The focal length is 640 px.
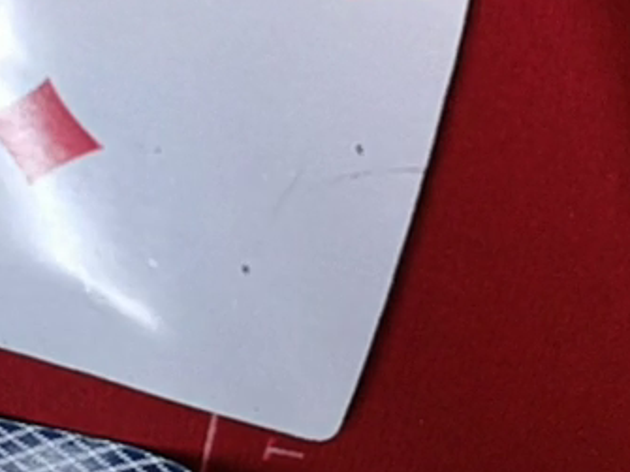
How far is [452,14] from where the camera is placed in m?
0.07

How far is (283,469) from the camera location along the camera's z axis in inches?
3.29

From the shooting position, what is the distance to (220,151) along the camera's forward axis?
0.07 meters

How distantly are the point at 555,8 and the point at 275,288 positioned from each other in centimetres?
4.6

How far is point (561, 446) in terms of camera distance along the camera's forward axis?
0.08 m

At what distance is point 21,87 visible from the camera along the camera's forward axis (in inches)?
2.63

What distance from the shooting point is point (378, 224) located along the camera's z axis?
72 mm

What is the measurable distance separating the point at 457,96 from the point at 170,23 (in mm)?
33

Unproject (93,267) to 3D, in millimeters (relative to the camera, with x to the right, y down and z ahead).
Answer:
(-27, 4, 73)

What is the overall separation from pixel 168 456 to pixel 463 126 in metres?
0.06

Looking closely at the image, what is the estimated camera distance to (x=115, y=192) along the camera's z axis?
0.07 meters

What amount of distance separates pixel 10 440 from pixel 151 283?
0.110 feet

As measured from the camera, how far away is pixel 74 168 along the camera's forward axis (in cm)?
7.0

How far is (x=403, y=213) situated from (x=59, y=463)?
0.06m

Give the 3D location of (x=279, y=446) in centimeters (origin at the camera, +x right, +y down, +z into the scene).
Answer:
(-0.4, 2.8, 8.2)

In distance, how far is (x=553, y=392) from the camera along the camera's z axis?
8.1 cm

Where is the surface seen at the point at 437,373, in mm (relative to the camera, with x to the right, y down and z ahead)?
(16, 17, 79)

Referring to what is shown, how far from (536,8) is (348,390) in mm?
50
